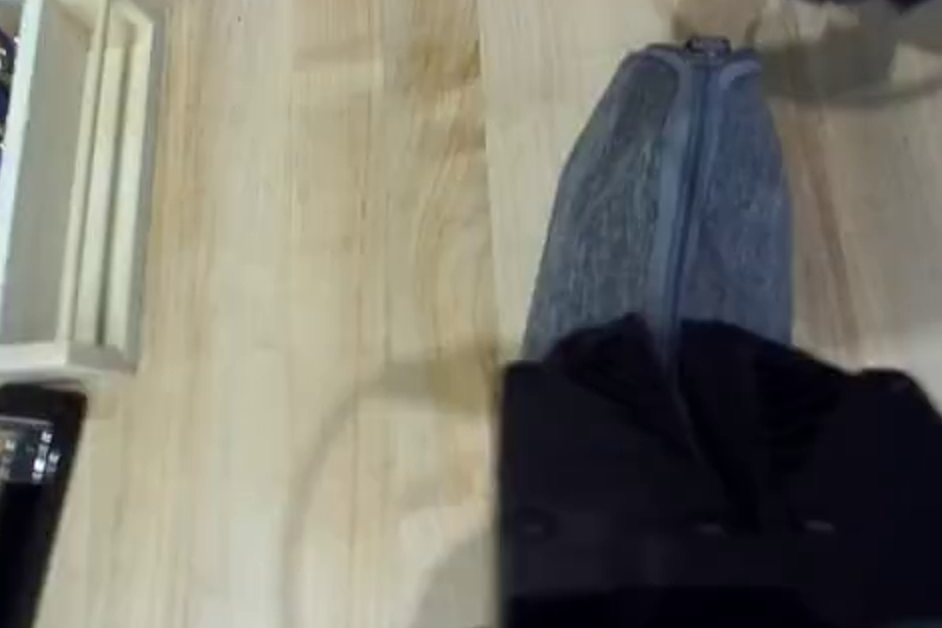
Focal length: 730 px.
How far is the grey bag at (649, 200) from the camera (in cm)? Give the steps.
Actual span ≈ 6.8 cm
Endpoints: (557, 200), (789, 200)
Span in pixels = 789 − 557 = 232 px
Distance = focal length × actual span ÷ span in pixels = 730 × 6.8 ÷ 232 = 21.4 cm
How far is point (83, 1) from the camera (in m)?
0.339
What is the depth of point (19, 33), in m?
0.343
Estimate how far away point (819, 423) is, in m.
0.153
